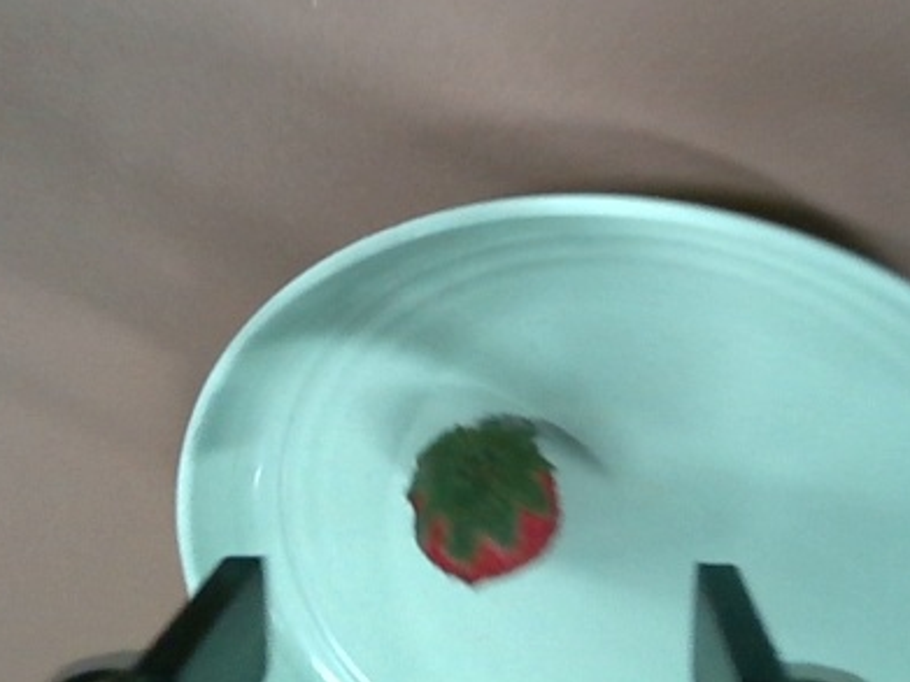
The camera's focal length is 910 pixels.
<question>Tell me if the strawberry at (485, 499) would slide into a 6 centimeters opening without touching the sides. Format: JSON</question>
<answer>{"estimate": true}</answer>
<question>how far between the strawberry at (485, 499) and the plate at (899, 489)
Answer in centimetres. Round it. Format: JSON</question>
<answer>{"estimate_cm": 8}</answer>
